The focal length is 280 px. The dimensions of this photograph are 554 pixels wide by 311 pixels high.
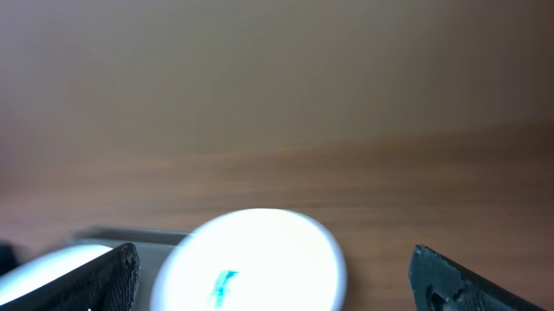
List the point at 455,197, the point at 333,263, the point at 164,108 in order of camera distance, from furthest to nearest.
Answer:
the point at 164,108, the point at 455,197, the point at 333,263

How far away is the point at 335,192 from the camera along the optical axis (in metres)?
0.45

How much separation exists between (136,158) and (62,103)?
0.20 metres

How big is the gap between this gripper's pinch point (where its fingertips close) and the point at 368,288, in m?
0.23

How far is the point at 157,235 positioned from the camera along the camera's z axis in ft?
1.30

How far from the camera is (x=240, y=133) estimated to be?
24.98 inches

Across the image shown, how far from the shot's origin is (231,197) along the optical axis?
0.48 m

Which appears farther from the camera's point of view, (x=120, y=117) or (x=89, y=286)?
(x=120, y=117)

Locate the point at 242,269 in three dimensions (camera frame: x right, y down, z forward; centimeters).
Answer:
(-3.6, 13.0, 31.5)

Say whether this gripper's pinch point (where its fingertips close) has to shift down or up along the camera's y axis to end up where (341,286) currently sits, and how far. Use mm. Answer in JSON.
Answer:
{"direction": "down", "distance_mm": 103}

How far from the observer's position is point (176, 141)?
0.66 metres

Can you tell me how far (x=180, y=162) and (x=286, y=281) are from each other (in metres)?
0.43

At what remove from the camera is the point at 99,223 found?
47.0 cm

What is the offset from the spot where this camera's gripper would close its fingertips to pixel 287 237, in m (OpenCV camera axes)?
(0.016, 0.061, 0.230)

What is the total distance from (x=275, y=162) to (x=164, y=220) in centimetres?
23.3

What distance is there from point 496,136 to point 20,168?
1143 millimetres

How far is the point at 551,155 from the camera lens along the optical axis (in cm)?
44.4

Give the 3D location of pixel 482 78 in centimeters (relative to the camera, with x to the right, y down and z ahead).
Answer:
(39.1, -14.4, 52.2)

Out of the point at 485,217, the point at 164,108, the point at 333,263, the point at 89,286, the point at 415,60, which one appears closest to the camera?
the point at 89,286

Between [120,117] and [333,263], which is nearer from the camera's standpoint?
[333,263]

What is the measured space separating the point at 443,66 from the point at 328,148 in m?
0.26

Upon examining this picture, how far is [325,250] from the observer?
0.30m

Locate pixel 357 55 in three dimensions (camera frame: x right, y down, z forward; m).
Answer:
(0.158, -0.187, 0.529)

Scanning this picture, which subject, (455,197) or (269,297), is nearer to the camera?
(269,297)

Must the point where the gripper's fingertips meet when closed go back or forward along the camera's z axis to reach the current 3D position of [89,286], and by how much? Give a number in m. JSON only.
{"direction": "back", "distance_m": 0.025}

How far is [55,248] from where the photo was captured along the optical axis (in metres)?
0.43

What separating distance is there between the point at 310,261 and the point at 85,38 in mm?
619
